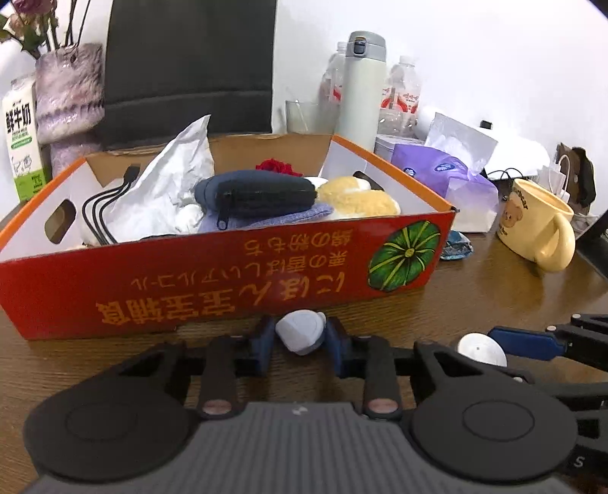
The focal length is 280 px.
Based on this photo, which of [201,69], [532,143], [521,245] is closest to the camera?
[521,245]

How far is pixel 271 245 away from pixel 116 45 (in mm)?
398

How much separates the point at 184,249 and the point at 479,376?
5.06 inches

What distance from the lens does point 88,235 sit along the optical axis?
172 millimetres

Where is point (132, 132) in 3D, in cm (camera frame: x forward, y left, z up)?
(33.5, 24.9, 17.9)

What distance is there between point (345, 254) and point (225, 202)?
0.08 metres

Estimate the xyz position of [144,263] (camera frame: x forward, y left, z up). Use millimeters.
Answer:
(123, 76, -4)

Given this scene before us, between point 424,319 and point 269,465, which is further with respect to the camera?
point 424,319

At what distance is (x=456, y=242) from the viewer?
25.5 centimetres

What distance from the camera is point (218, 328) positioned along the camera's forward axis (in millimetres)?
168

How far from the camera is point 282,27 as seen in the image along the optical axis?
0.38 m

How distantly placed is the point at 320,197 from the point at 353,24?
42.4cm

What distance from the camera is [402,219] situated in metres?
0.16

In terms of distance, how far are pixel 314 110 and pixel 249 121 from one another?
16.2cm

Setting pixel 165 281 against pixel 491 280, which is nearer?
pixel 165 281

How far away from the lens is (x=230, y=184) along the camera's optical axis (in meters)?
0.17

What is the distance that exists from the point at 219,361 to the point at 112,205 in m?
0.20

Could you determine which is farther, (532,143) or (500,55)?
(532,143)

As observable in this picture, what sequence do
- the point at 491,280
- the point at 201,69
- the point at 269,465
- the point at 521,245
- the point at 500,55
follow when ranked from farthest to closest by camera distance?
the point at 500,55, the point at 201,69, the point at 521,245, the point at 491,280, the point at 269,465

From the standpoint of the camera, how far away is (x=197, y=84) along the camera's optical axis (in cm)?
32.5

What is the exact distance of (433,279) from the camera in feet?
0.74

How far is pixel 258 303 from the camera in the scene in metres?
0.17

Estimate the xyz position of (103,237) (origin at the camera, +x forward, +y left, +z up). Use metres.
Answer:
(0.180, 0.153, 0.013)
